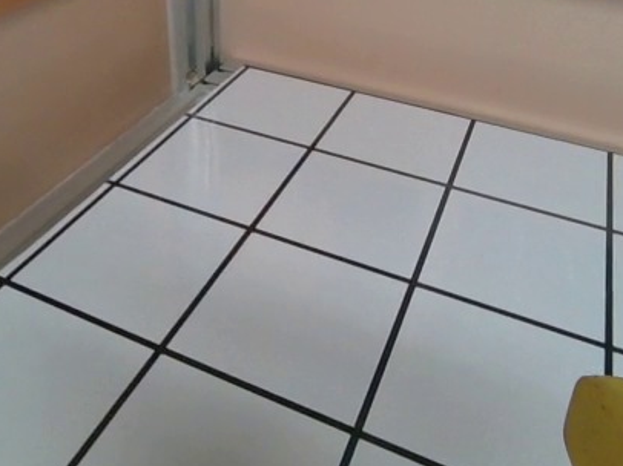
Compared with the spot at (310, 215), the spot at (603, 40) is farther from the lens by 7.5 cm.
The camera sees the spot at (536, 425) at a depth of 28.2 cm.
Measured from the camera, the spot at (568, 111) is 49.6 cm away.
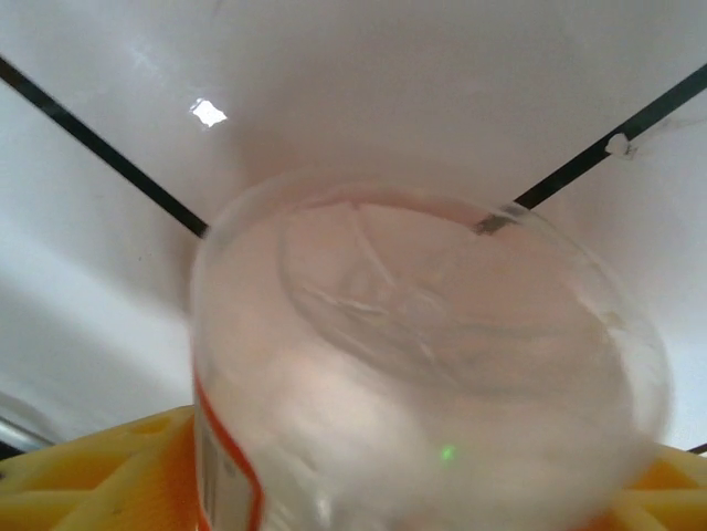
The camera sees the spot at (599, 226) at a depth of 8.6 cm.
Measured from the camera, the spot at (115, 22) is 7.0 cm away.
